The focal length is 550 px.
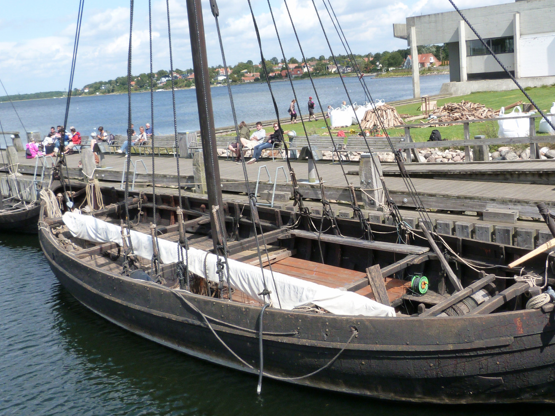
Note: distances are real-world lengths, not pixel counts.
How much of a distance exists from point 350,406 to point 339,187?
263 inches

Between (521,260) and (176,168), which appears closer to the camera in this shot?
(521,260)

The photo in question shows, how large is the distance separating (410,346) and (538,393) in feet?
5.59

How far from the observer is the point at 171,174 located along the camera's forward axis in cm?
1997

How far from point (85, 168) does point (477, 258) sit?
15.3 meters

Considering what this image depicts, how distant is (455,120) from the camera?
969 inches

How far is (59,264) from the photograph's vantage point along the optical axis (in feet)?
40.7

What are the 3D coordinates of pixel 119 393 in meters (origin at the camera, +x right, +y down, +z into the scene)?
(-2.55, 3.02, 9.33)

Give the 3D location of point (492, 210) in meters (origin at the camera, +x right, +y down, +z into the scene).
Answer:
(4.12, 0.05, 10.21)

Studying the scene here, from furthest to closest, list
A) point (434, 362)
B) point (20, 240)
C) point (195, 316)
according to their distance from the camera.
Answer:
point (20, 240) → point (195, 316) → point (434, 362)

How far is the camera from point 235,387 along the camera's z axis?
899cm

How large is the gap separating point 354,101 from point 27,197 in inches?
1669

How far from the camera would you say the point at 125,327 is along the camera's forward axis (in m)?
11.0

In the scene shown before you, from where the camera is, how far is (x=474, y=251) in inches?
352

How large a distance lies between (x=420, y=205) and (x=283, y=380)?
4.67 metres

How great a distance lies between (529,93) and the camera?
3008cm

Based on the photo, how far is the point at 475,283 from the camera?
25.1ft

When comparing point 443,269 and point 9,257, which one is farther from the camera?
point 9,257

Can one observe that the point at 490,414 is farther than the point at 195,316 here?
No

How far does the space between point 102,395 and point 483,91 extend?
33391mm

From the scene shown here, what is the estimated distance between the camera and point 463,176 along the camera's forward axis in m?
14.7

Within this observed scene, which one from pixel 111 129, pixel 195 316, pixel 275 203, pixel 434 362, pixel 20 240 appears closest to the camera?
pixel 434 362

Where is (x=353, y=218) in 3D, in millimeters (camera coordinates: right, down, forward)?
(1581, 223, 11253)
